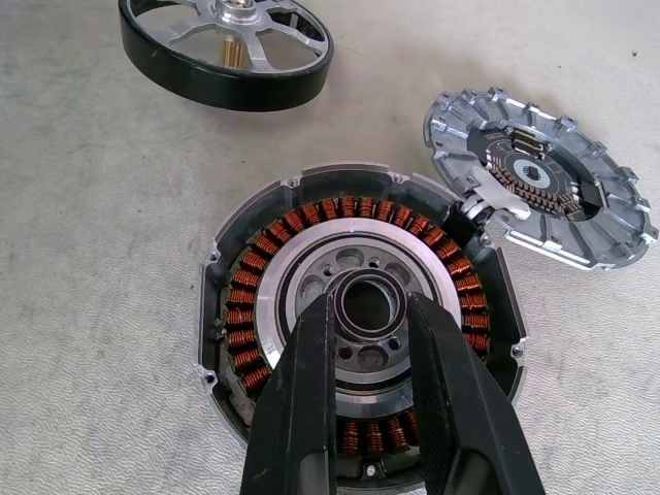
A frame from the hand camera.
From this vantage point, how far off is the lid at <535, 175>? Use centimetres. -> 15.4 cm
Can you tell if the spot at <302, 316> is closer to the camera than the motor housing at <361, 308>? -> yes
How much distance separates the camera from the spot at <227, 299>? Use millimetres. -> 117 mm
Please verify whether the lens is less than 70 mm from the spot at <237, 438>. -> no
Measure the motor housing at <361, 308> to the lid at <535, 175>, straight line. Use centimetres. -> 9.4 cm
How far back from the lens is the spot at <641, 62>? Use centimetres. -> 21.6 cm
